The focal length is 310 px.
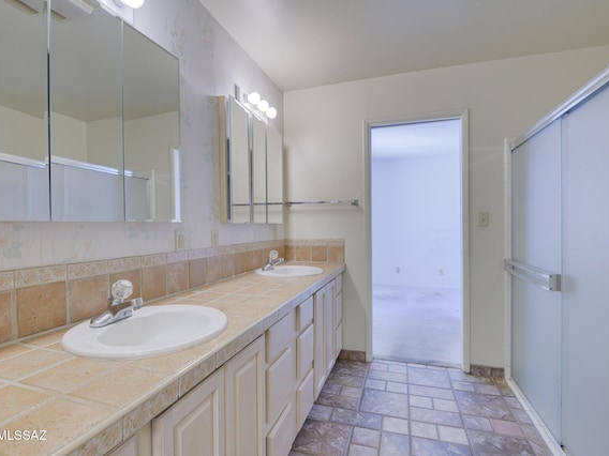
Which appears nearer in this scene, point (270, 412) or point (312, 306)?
point (270, 412)

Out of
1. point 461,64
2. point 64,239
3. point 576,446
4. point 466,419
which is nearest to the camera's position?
point 64,239

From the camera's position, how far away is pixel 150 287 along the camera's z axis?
127cm

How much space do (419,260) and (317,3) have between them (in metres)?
4.85

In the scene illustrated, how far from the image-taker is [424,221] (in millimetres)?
5653

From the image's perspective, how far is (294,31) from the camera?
6.15 feet

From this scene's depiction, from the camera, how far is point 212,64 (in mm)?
1729

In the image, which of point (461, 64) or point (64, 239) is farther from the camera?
point (461, 64)

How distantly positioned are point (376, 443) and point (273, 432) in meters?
0.68

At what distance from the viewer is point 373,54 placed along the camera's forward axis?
216 cm

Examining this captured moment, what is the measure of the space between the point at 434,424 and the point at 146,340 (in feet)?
5.27

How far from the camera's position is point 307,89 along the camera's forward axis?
268 cm

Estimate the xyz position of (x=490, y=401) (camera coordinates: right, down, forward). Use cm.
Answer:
(116, 109, 199)

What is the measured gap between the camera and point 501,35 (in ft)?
6.47

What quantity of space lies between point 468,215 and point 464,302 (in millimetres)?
639

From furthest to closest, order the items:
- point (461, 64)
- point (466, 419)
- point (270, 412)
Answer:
point (461, 64) → point (466, 419) → point (270, 412)

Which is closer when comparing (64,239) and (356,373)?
(64,239)

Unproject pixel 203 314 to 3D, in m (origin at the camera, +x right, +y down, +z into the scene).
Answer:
(-0.36, 0.30, 1.09)

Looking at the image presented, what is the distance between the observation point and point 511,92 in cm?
226

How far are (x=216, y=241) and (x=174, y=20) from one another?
1.08 metres

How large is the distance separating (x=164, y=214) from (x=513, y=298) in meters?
2.31

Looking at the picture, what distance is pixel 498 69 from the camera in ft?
7.50

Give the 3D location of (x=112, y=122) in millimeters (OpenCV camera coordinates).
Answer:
(-701, -384, 1123)
